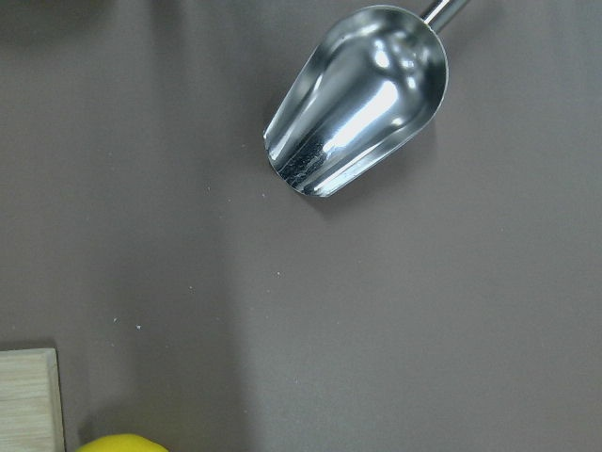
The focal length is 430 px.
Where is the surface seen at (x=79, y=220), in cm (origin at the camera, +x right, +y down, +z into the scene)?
(-17.8, -0.3, 34.7)

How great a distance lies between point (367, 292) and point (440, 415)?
0.374 ft

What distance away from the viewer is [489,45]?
0.350 metres

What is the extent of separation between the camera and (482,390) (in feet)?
1.137

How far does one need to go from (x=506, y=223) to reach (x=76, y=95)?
14.15 inches

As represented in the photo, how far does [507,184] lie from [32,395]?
40.3 cm

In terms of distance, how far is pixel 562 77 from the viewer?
0.350m

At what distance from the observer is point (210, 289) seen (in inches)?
13.64

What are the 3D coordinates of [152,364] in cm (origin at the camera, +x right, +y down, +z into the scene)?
(-11.9, 11.1, 34.6)

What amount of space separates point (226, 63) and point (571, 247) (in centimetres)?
31.4

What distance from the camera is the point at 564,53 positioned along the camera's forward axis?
350mm

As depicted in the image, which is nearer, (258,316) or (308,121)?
(308,121)

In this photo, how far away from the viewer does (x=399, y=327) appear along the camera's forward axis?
34.7cm

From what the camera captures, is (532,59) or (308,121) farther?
(532,59)

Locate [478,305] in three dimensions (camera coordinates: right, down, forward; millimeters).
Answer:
(141, 65, 348)

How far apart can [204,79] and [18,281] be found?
0.219 m

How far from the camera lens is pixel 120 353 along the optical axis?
0.345m

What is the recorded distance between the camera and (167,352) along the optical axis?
1.134ft

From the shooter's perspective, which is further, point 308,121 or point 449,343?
point 449,343

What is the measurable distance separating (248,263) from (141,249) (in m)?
0.086

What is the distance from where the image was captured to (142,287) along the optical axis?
34.6cm
